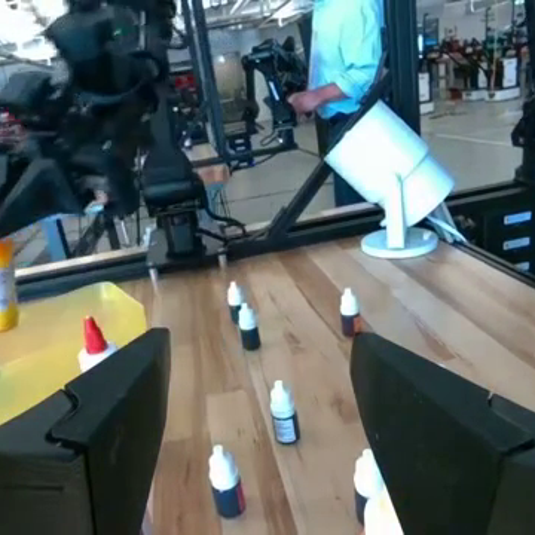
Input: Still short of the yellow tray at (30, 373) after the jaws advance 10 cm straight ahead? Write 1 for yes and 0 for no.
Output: 1
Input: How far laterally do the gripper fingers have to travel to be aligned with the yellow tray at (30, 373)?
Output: Left 18.4 cm.
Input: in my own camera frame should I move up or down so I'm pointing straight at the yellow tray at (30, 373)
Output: Down.
